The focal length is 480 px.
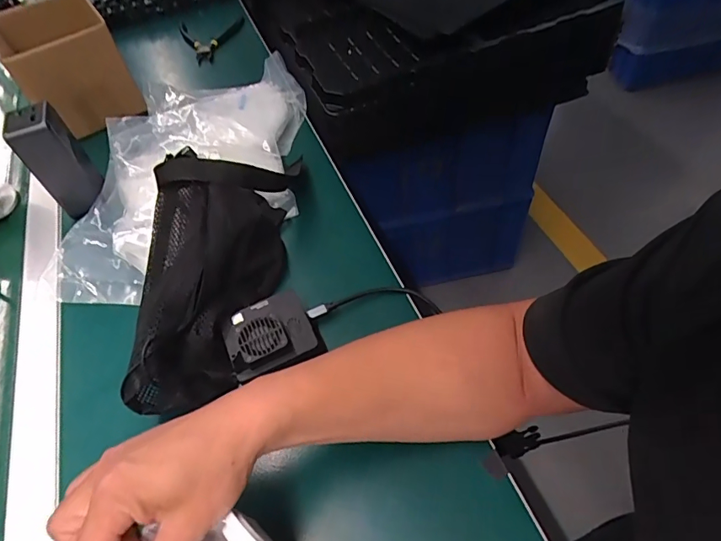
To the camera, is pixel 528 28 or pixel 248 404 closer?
pixel 248 404

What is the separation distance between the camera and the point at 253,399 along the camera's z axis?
30.4 centimetres

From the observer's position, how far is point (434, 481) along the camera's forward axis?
37.4 cm

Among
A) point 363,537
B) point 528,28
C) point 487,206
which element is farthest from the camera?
point 487,206

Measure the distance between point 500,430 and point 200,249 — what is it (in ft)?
0.960

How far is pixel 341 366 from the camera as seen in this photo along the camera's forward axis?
0.332m

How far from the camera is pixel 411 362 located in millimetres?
341

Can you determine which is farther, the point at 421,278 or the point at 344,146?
the point at 421,278

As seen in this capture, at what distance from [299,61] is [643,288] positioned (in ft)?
2.119

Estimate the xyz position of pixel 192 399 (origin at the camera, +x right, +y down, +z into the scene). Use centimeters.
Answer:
(-14.2, 11.0, 40.3)

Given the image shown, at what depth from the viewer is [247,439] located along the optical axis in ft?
0.939

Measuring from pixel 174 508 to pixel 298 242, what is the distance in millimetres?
306

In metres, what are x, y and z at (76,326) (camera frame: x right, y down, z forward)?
(-0.293, 0.058, 0.490)

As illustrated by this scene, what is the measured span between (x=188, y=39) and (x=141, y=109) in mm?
192

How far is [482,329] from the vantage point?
1.199 feet

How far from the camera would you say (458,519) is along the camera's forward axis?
35.7cm

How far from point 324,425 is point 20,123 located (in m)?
0.449

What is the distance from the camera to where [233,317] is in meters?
0.437

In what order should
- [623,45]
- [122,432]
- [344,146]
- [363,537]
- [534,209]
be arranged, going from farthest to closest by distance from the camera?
[623,45] > [534,209] > [344,146] > [122,432] > [363,537]

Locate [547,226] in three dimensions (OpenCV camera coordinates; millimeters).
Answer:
(491, -116, 1245)

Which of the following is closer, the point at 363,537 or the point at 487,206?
the point at 363,537

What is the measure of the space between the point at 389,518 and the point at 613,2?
2.901 ft

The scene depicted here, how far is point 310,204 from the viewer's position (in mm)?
542
